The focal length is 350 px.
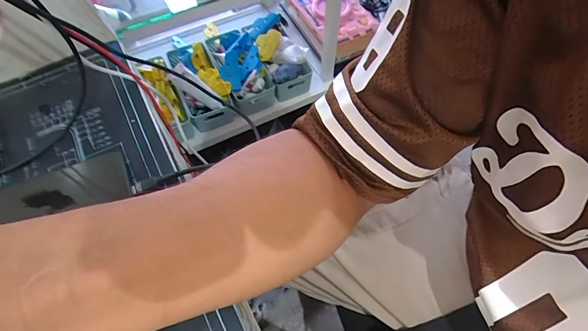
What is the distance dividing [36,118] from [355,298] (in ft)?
1.291

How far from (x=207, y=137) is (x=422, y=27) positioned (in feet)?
2.315

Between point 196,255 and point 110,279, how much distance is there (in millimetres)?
41

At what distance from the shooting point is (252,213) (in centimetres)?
20.3

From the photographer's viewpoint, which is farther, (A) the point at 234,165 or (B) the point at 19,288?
(A) the point at 234,165

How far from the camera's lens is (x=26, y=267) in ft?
0.388

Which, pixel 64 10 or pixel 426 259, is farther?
pixel 426 259

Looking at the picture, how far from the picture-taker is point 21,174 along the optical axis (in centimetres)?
27.2

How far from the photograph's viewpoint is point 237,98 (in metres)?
0.851

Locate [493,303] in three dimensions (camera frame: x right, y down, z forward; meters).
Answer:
(0.169, 0.117, 0.300)

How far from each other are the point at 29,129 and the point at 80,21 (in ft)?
0.335

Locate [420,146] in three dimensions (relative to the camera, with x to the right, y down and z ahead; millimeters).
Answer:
(81, -12, 225)

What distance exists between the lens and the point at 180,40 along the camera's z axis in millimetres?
934

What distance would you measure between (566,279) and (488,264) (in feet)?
0.177

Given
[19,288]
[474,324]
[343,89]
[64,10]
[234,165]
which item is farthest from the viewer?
[474,324]

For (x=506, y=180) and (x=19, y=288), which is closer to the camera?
(x=19, y=288)

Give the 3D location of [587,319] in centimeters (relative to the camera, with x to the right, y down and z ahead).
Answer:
(20.6, 10.9, 24.9)

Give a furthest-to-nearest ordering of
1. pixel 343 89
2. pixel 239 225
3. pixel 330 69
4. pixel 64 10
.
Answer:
pixel 330 69
pixel 64 10
pixel 343 89
pixel 239 225

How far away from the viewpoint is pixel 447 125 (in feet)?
0.756

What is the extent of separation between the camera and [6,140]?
0.920ft

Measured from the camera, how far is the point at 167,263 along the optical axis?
0.158 meters

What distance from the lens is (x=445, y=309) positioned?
0.391 m

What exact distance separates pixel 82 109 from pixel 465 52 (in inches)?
11.59
